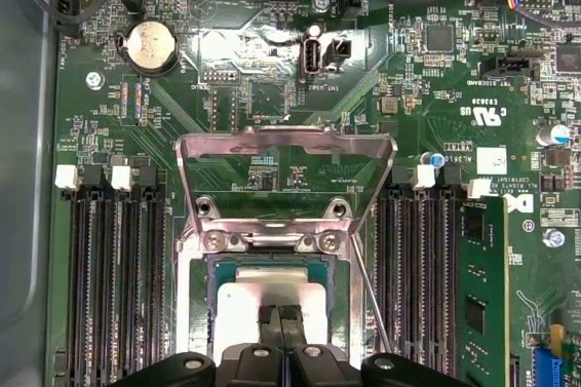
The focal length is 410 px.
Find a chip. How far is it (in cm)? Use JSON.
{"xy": [439, 40], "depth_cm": 17.7}
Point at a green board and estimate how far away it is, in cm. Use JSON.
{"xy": [408, 82], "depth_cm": 17.6}
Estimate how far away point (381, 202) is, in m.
0.170
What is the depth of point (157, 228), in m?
0.166
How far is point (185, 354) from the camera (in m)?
0.101
